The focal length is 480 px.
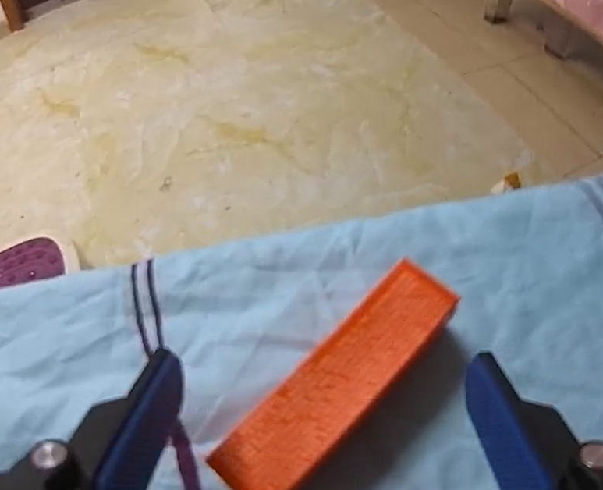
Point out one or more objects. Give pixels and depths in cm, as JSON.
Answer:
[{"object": "purple stool", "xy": [21, 261], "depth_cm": 106.7}, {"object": "orange rectangular box", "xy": [340, 385], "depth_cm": 13.3}]

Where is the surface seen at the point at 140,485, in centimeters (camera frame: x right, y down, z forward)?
(-3.3, 4.8, 8.4)

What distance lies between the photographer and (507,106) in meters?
1.369

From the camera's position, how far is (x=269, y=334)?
0.552 feet

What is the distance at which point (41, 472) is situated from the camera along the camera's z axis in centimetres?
6.8

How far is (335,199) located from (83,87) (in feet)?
3.429

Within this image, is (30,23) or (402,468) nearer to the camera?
(402,468)

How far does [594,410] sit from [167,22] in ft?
6.543

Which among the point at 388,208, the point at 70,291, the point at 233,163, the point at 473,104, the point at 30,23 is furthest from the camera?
the point at 30,23

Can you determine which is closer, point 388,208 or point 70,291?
point 70,291

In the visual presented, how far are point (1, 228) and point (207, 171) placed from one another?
0.637 m

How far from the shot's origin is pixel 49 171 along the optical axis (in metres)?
1.312

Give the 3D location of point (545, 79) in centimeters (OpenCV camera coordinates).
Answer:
(84.3, -57.9, 144.8)

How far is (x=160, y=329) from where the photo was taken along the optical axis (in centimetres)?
17.1

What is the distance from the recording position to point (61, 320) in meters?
0.174

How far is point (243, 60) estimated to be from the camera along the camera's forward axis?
1.551m

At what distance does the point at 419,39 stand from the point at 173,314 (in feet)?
5.499

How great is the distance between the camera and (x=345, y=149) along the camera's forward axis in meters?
1.283
